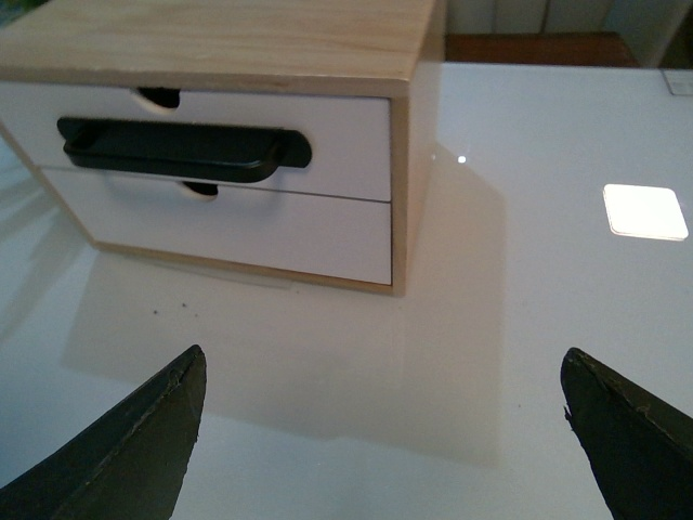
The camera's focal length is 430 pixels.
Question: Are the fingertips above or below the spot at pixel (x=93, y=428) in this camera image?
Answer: above

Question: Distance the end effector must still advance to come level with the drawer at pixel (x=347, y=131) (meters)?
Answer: 0.205 m

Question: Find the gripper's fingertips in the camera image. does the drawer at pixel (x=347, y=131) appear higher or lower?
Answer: higher

